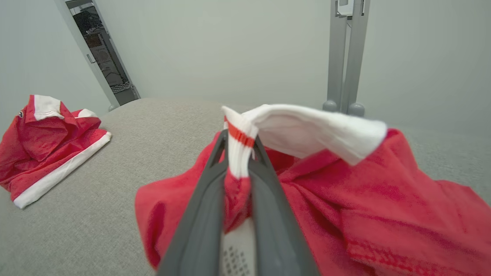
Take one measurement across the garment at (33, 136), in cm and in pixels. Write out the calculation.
Real size ≈ 12.4 cm
Edge pixels: (16, 115), (66, 175)
Size in pixels = sqrt((66 - 16)^2 + (175 - 115)^2) = 78 px
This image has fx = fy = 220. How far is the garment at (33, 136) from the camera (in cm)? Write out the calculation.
Distance = focal length * real size / size in pixels = 220 * 12.4 / 78 = 35.0 cm
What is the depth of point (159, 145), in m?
0.368
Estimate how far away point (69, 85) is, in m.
0.771
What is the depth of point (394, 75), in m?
0.506
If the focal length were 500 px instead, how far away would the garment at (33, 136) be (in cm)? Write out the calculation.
Distance = focal length * real size / size in pixels = 500 * 12.4 / 78 = 79.5 cm
